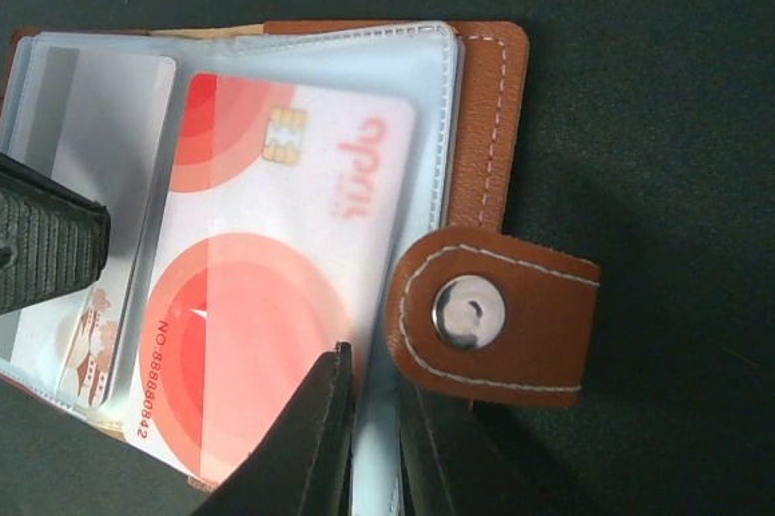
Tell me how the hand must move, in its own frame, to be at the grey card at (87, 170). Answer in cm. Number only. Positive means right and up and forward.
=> (-7, 2, 5)
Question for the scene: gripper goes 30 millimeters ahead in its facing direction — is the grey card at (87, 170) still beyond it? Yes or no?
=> yes
